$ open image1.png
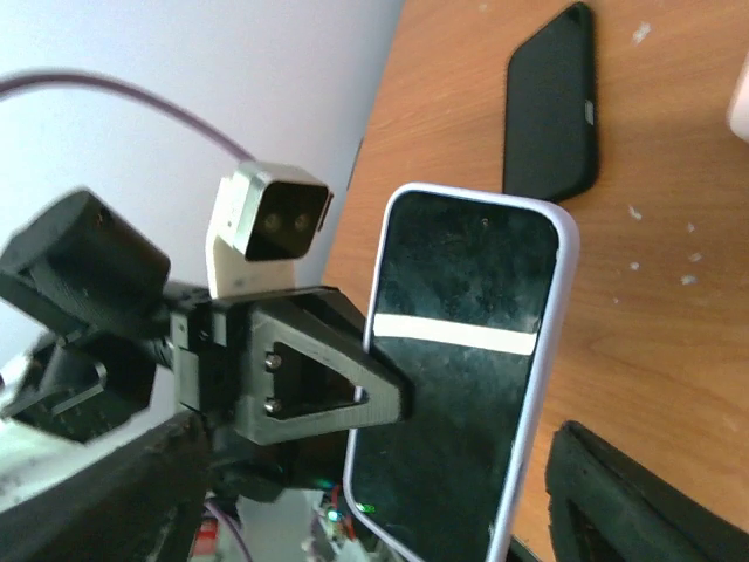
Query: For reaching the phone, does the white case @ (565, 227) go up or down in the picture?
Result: up
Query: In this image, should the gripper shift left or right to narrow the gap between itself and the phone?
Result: right
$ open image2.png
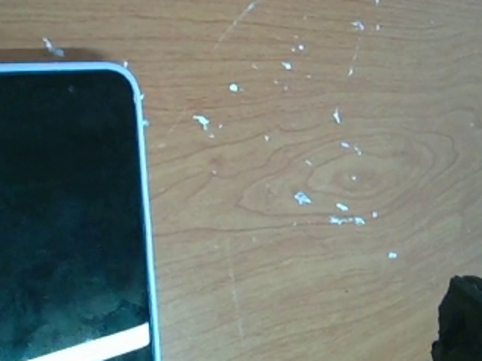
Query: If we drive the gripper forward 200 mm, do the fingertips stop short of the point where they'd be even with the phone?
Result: No
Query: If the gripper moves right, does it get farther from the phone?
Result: Yes
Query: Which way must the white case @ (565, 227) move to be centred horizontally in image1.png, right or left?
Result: left
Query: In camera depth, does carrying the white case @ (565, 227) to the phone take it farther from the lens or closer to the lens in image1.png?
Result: farther
